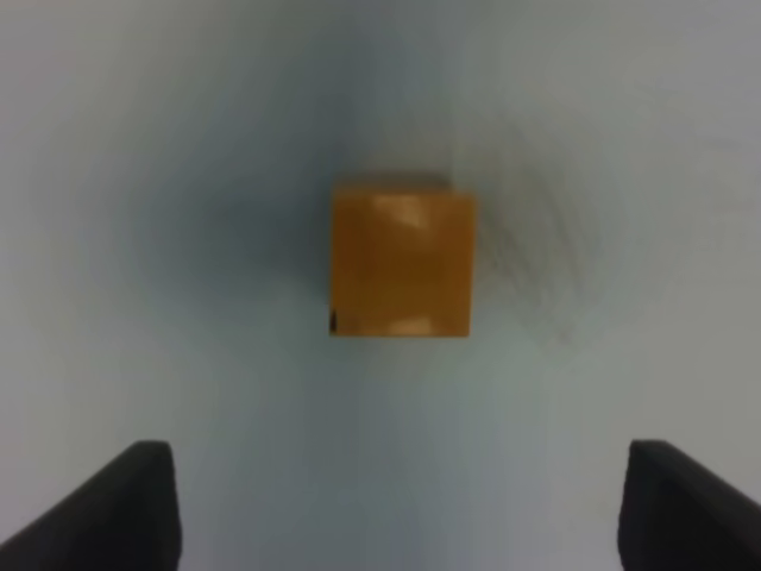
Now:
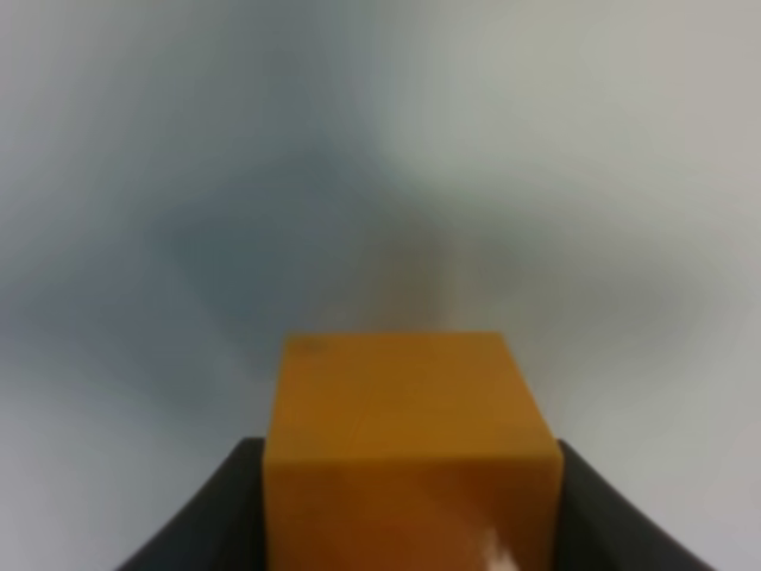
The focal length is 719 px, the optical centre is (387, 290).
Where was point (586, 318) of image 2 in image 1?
[608, 182]
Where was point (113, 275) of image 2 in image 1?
[322, 32]
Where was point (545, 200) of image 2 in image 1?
[610, 87]
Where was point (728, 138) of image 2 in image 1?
[731, 89]
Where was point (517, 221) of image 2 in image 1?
[589, 95]
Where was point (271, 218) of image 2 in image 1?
[438, 32]
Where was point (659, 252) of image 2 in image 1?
[668, 152]
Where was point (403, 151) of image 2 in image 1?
[536, 19]
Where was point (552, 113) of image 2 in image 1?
[634, 30]
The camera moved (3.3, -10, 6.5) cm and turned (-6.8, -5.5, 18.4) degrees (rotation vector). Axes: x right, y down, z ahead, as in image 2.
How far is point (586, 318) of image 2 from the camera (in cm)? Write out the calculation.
Match in image 1: (608, 182)
Lens distortion: small
With the camera's turn undone = (608, 182) rotated by (6.8, 5.5, -18.4) degrees = (630, 8)
Disparity in y = 8 - 318 = -310 px
Pixels from centre = 8 - 290 = -282 px
Depth = (focal length * move down - pixels from centre * move ahead) / disparity = (719 * (-10) - (-282) * 6.5) / (-310) = (-7190 - (-1833)) / (-310) = -5357 / (-310) = 17.3 cm
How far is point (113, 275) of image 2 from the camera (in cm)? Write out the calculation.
Match in image 1: (322, 32)
Lens distortion: small
With the camera's turn undone = (322, 32) rotated by (6.8, 5.5, -18.4) degrees = (294, -40)
Disparity in y = -40 - 275 = -315 px
Pixels from centre = -40 - 290 = -330 px
Depth = (focal length * move down - pixels from centre * move ahead) / disparity = (719 * (-10) - (-330) * 6.5) / (-315) = (-7190 - (-2145)) / (-315) = -5045 / (-315) = 16.0 cm
